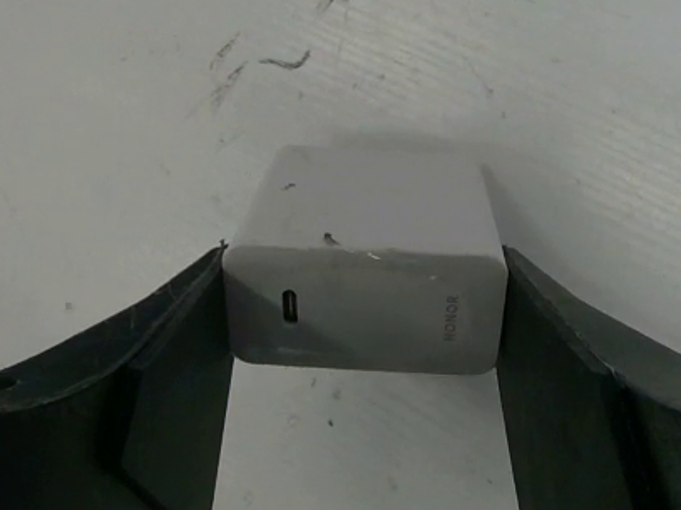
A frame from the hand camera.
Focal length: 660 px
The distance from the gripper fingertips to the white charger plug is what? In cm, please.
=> 2.5 centimetres.
